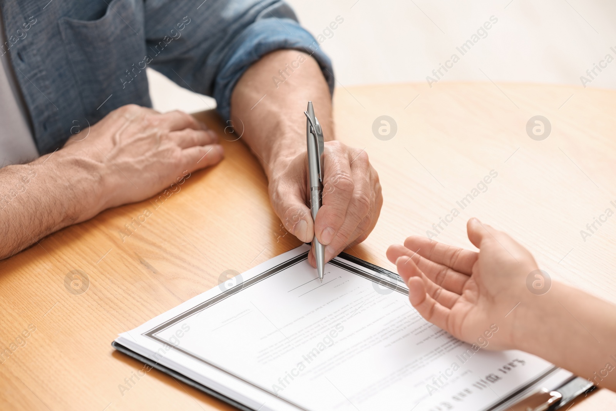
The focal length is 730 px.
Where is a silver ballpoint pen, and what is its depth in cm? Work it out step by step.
Location: (315, 178)
Endpoints: (310, 101), (321, 281)
Size in pixels = √((321 - 310)² + (281 - 101)²) = 180 px
Physical size ≈ 13.2 cm
Distance from the camera = focal length × physical size / size in pixels = 730 × 13.2 / 180 = 53.5 cm
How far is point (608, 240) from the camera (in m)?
0.554
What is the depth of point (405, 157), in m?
0.650
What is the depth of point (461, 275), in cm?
50.1
